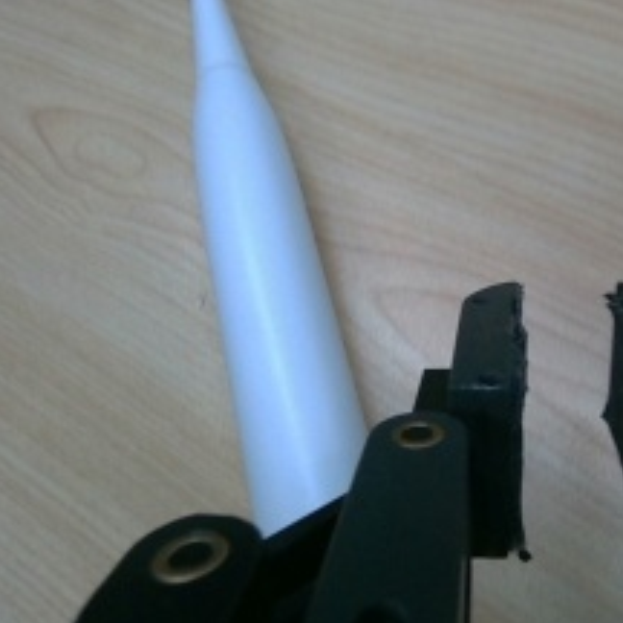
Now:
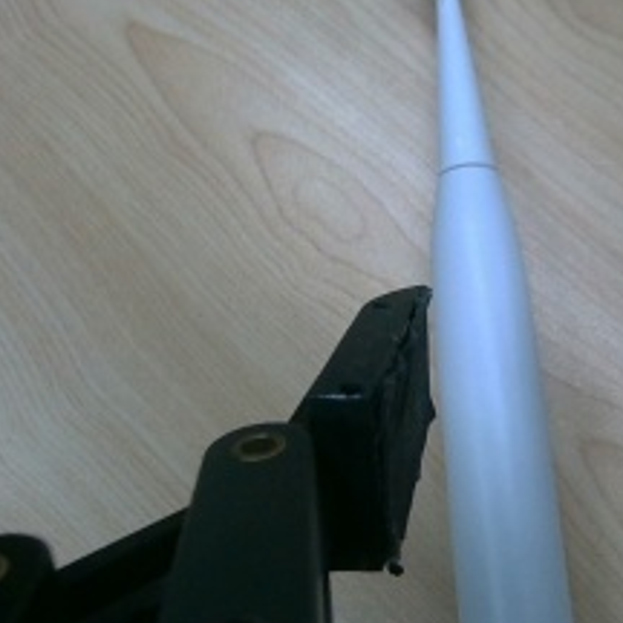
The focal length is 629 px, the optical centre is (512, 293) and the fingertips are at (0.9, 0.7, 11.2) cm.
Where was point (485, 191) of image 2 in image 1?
[236, 82]
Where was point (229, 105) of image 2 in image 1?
[8, 94]
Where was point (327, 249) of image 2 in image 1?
[110, 188]
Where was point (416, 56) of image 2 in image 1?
[185, 23]
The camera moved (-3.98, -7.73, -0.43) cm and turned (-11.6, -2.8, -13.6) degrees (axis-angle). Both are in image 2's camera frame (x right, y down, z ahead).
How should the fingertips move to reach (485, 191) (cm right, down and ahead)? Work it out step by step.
Match in image 1: (236, 82)
Lens distortion: small
With the camera's turn undone = (236, 82) rotated by (11.6, 2.8, 13.6) degrees = (322, -129)
Parallax in y = -129 - 191 = -320 px
Pixels from centre = -129 - 293 = -422 px
Depth = (focal length · move down - pixels from centre · move ahead) / parallax = (629 · (-7.73) - (-422) · (-0.43)) / (-320) = (-4862.17 - 181.46) / (-320) = -5043.63 / (-320) = 15.8 cm
Right of the camera = (x - centre x) · depth / focal length = (485 - 512) · 15.8 / 629 = -0.7 cm
Down from the camera = (y - centre y) · depth / focal length = (191 - 293) · 15.8 / 629 = -2.6 cm
From the fingertips = (right, down, depth) - fingertips = (-0.7, -2.6, 15.8) - (0.9, 0.7, 11.2) = (-1.6, -3.3, 4.6) cm
If I closed now, would that point be between the fingertips? no
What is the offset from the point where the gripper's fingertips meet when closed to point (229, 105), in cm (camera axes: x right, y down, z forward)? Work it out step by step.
Match in image 1: (8, 94)
Lens distortion: small
With the camera's turn undone = (8, 94) rotated by (11.6, 2.8, 13.6) degrees = (85, -169)
Parallax in y = -169 - 105 = -274 px
Pixels from centre = -169 - 293 = -462 px
Depth = (focal length · move down - pixels from centre · move ahead) / parallax = (629 · (-7.73) - (-462) · (-0.43)) / (-274) = (-4862.17 - 198.66) / (-274) = -5060.83 / (-274) = 18.5 cm
Right of the camera = (x - centre x) · depth / focal length = (229 - 512) · 18.5 / 629 = -8.3 cm
Down from the camera = (y - centre y) · depth / focal length = (105 - 293) · 18.5 / 629 = -5.5 cm
From the fingertips = (right, down, depth) - fingertips = (-8.3, -5.5, 18.5) - (0.9, 0.7, 11.2) = (-9.2, -6.2, 7.3) cm
If I closed now, would that point be between the fingertips? no
